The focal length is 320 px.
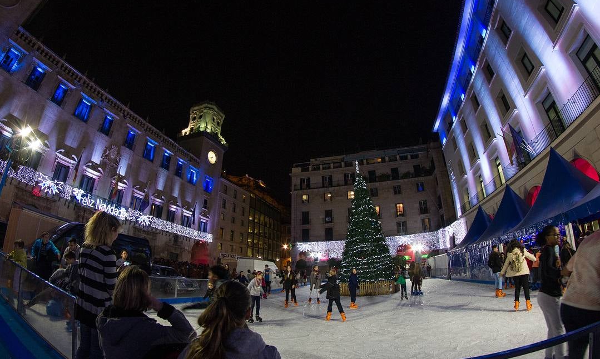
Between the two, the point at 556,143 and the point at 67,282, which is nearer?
the point at 67,282

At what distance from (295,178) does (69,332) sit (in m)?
48.4

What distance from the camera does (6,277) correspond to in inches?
253

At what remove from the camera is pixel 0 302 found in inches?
259

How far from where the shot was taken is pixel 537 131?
668 inches

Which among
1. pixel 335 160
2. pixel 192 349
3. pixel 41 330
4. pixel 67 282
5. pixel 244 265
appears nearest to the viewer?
pixel 192 349

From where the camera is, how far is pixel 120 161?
30.7 m

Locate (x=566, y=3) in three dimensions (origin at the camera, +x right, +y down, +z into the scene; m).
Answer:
(11.25, -7.45, 13.49)

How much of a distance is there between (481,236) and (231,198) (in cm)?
3997

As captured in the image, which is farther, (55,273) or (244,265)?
(244,265)

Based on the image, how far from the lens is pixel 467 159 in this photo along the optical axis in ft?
90.2

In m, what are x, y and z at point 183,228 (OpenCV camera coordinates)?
(-13.23, 5.42, 36.41)

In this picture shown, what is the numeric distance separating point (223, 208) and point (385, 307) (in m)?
39.9

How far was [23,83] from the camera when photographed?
23008 millimetres

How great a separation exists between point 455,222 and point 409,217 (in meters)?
12.8

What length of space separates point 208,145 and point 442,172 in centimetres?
3148

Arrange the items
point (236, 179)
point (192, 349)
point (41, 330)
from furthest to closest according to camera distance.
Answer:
point (236, 179), point (41, 330), point (192, 349)

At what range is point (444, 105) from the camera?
101 feet

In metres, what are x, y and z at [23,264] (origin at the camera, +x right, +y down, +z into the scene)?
(-7.53, 2.29, 8.72)

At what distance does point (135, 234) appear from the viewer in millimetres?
30153

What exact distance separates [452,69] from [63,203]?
3261 cm

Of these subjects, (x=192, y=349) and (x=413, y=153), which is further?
(x=413, y=153)

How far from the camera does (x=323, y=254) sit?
44.9 meters
